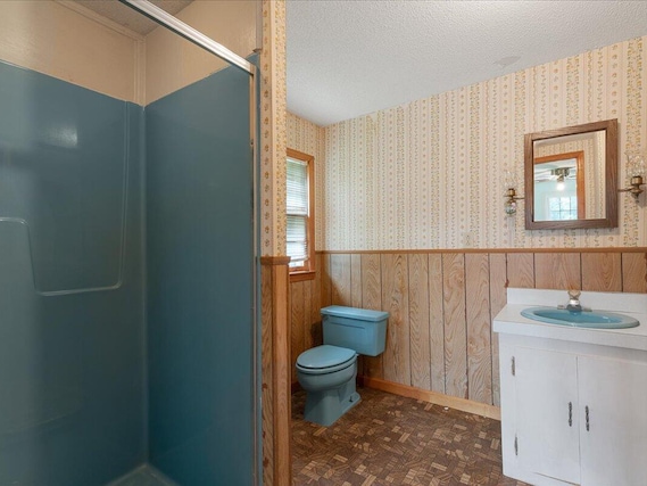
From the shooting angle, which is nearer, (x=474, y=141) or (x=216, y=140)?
(x=216, y=140)

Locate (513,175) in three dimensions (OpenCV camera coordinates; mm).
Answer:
(1273, -448, 2095)

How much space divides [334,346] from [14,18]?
2526 mm

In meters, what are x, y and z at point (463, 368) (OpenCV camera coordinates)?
(1.01, 0.90, 2.26)

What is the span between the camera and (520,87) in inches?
81.8

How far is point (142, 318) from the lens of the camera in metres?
1.77

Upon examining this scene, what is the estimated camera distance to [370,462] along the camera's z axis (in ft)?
5.80

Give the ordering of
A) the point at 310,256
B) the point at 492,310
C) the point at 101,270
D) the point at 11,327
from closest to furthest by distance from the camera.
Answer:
1. the point at 11,327
2. the point at 101,270
3. the point at 492,310
4. the point at 310,256

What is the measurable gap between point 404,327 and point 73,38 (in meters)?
2.66

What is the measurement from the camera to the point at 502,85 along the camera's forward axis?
214 centimetres

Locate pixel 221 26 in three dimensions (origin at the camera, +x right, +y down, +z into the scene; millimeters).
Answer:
(-455, -964, 1426)

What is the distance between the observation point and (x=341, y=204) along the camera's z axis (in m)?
2.94

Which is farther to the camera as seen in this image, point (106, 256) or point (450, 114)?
point (450, 114)

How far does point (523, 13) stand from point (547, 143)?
0.81m

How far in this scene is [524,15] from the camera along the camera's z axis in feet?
5.08

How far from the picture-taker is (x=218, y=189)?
1.39 meters

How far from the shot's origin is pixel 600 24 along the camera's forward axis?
1618 mm

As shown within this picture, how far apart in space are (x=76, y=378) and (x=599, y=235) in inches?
115

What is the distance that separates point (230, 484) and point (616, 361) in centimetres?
178

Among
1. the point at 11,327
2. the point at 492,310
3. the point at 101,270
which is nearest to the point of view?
the point at 11,327

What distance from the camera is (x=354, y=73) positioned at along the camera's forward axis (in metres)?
2.08

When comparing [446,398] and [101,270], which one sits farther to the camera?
[446,398]

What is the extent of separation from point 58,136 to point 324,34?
4.55 ft
